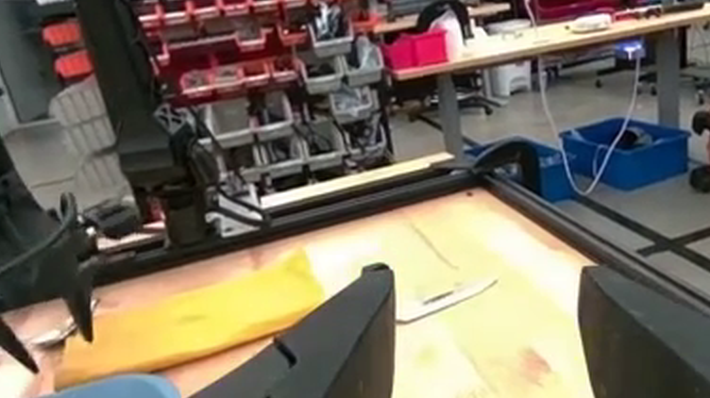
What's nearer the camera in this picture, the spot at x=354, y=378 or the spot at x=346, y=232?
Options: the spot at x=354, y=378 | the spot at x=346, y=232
the spot at x=354, y=378
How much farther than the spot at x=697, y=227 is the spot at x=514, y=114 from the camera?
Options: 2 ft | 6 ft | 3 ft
6 ft
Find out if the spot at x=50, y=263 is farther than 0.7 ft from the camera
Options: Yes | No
Yes
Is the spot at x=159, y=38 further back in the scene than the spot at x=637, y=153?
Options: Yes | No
No
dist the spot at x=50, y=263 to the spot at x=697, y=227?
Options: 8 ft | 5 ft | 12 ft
8 ft
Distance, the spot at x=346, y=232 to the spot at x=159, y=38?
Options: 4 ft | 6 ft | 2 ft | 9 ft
6 ft
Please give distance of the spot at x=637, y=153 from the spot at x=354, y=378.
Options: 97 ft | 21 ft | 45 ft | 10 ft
10 ft
